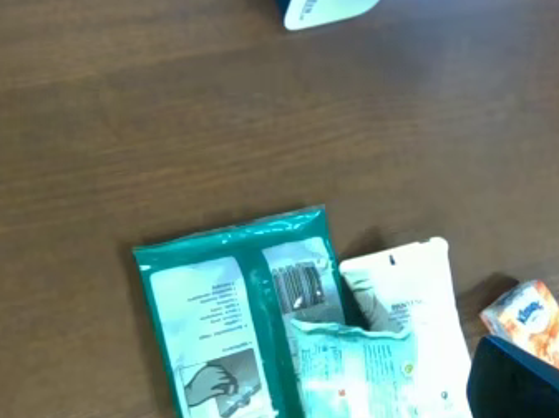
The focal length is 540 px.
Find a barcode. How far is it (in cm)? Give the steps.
Position in the image: (299, 287)
Endpoints: (293, 266), (304, 308)
Apparent size = √((304 − 293)² + (308 − 266)²) = 43 px
True size ≈ 2.9 cm
Depth = focal length × true size ÷ apparent size = 540 × 2.9 ÷ 43 = 36.4 cm
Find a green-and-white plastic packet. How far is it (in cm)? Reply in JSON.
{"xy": [398, 279], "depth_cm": 37.5}
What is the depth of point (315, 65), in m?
0.441
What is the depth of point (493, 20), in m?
0.487
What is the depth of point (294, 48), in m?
0.441
